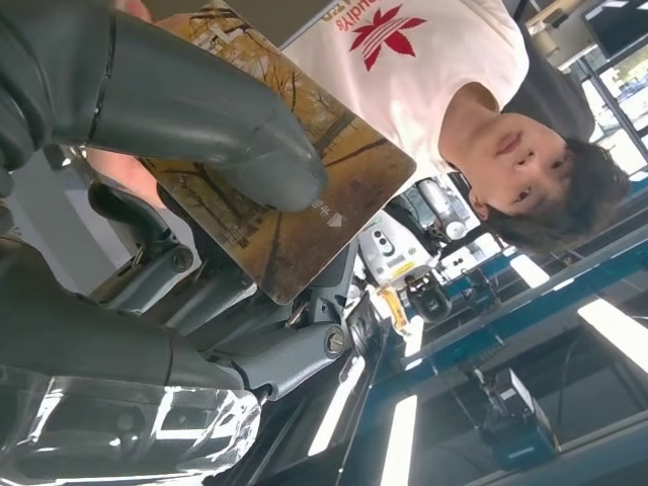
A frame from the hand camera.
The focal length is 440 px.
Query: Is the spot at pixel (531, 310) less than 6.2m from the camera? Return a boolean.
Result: True
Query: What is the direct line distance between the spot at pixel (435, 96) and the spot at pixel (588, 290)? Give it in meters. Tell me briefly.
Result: My estimate is 2.5m.
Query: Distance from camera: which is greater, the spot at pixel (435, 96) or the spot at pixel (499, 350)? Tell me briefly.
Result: I think the spot at pixel (499, 350).
